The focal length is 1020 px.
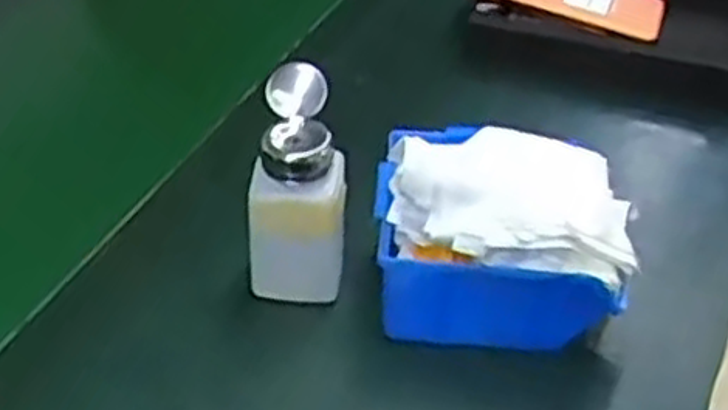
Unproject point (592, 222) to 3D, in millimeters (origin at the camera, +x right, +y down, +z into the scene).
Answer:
(123, 9, 561)

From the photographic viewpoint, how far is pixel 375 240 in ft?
1.891

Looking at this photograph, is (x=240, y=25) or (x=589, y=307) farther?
(x=240, y=25)

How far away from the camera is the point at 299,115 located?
556 mm

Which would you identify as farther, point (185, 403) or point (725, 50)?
point (725, 50)

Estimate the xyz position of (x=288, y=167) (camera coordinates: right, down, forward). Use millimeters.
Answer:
(-40, -20, 544)

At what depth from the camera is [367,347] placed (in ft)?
1.887

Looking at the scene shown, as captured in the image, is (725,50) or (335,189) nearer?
(335,189)

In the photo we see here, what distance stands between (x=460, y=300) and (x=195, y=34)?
71.8cm

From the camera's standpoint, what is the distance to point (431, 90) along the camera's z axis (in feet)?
2.570

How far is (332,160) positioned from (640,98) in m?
0.291

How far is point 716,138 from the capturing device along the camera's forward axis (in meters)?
0.723

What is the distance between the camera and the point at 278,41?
1.089m

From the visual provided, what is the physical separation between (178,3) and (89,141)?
45.57 inches

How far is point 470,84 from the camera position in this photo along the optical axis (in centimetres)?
76.6

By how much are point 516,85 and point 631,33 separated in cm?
9.7

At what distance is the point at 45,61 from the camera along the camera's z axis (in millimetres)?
2081

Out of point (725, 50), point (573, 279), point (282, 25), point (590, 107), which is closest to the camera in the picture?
point (573, 279)

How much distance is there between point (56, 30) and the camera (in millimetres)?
2003

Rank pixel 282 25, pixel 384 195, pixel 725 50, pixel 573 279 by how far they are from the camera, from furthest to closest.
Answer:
pixel 282 25 → pixel 725 50 → pixel 384 195 → pixel 573 279

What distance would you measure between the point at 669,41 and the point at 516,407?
1.260 feet

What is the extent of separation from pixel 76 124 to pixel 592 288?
1813 millimetres

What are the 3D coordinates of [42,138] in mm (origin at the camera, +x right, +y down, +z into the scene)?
(-717, -148, 2230)
